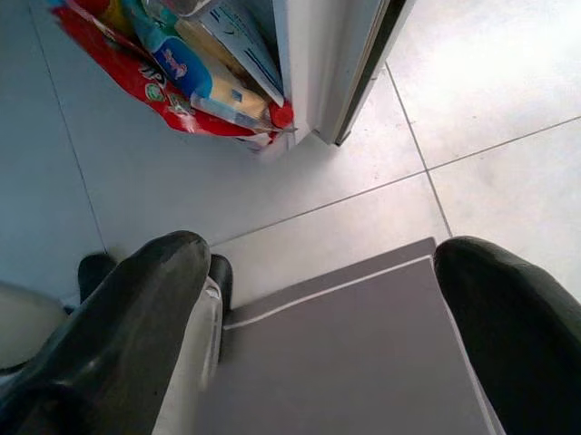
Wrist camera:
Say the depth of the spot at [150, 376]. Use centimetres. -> around 6.9 cm
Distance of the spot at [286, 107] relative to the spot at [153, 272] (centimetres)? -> around 27.0 cm
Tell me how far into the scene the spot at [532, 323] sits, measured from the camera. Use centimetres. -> around 6.7 cm
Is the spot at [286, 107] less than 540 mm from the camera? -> yes
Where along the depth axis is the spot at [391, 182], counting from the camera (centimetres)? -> around 64.6 cm
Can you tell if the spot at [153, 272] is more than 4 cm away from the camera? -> yes
